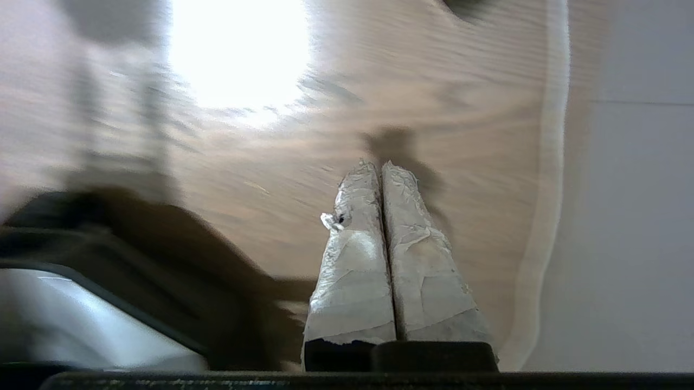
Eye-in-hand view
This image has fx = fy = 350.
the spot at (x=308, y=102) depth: 513 millimetres
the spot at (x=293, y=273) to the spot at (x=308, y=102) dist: 284 millimetres
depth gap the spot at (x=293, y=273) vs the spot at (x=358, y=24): 104 millimetres
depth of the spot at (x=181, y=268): 541 millimetres
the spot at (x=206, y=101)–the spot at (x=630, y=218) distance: 634 millimetres
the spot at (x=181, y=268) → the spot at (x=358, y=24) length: 450 millimetres
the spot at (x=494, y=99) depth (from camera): 534 millimetres
